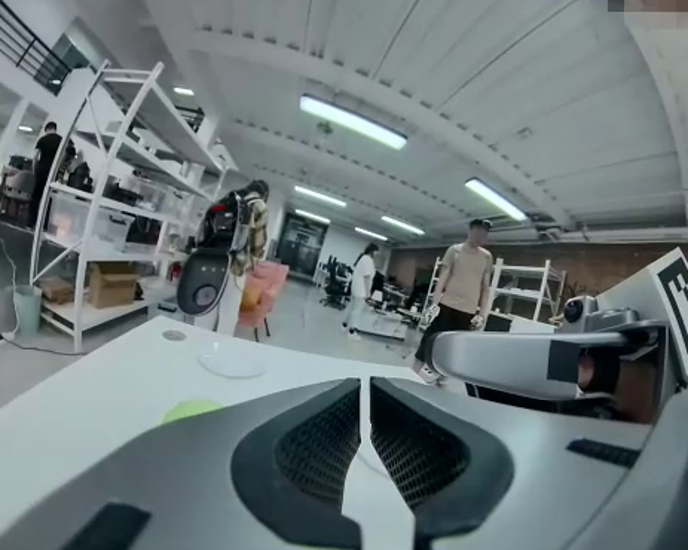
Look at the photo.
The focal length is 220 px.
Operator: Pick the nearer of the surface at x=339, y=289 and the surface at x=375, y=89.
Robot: The surface at x=375, y=89
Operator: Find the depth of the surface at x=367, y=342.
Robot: Roughly 3.6 m
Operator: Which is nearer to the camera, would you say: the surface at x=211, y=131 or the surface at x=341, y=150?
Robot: The surface at x=211, y=131
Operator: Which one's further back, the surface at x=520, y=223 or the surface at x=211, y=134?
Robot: The surface at x=520, y=223
